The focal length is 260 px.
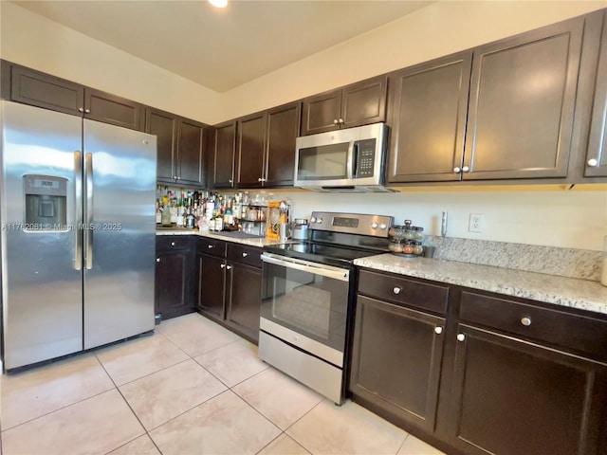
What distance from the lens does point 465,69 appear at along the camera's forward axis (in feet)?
4.82

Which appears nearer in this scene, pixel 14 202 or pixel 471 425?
pixel 471 425

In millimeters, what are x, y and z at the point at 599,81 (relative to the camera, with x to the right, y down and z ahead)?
(1289, -633, 1144)

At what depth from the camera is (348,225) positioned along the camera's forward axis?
2.13m

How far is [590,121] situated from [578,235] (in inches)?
23.3

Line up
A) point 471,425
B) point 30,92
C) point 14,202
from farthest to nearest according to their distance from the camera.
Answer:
1. point 30,92
2. point 14,202
3. point 471,425

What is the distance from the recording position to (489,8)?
167 cm

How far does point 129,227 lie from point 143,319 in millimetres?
812

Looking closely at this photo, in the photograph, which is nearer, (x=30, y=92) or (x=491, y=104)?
(x=491, y=104)

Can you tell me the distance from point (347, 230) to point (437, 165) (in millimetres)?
816

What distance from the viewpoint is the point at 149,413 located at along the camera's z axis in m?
1.49

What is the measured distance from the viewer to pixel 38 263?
5.79 feet

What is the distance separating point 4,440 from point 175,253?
5.26ft

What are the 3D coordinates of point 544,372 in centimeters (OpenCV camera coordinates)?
(97, 58, 105)

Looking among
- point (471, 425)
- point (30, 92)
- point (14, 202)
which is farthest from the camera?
point (30, 92)

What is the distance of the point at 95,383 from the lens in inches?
67.2

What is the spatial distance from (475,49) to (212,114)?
10.1 ft

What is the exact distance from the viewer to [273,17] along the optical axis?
210 centimetres

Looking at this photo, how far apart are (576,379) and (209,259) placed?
2.61 m

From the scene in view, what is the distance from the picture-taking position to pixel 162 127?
9.10 feet

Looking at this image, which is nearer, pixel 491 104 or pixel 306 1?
pixel 491 104

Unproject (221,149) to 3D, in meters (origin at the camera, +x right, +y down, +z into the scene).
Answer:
(-0.94, -0.90, 3.03)

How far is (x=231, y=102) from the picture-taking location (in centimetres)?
350
